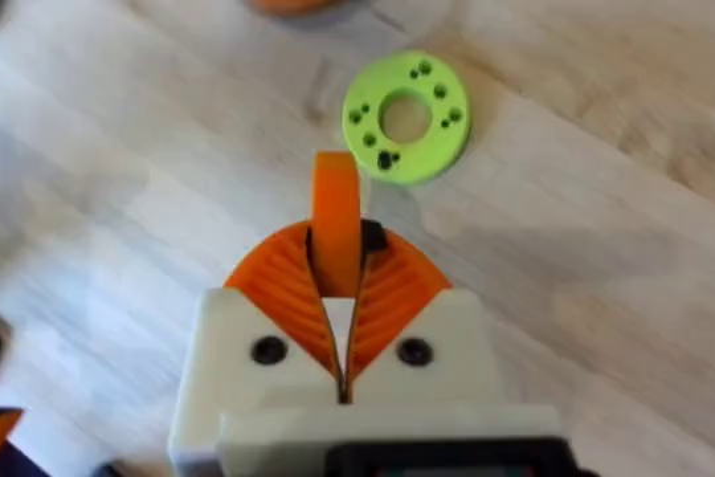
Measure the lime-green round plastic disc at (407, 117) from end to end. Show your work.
Actual size ≈ 9.2 cm
Opposite edges: (345, 138), (466, 98)
Size in the image = √((466 - 345)² + (138 - 98)²) = 127 px
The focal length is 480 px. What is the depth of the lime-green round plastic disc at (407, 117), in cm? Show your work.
Depth = focal length × actual size / size in the image = 480 × 9.2 / 127 = 34.8 cm
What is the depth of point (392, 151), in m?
0.354
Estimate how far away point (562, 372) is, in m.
0.343
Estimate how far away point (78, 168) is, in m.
0.411
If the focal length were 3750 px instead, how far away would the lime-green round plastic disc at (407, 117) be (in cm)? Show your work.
Depth = focal length × actual size / size in the image = 3750 × 9.2 / 127 = 271.7 cm
